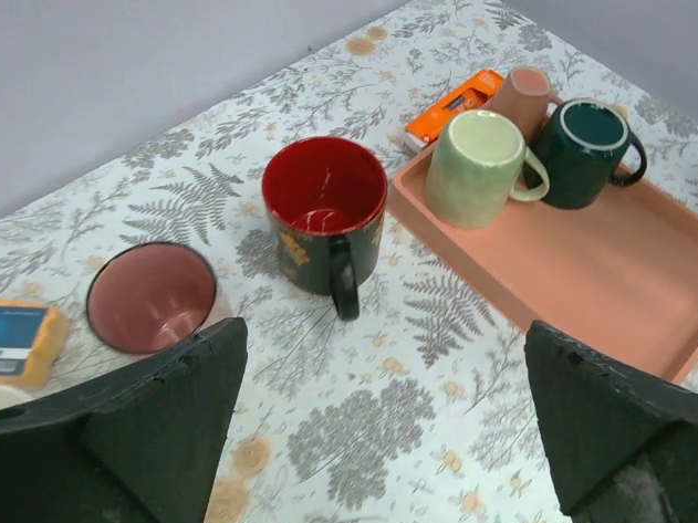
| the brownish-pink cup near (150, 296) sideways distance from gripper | left 18.1 cm |
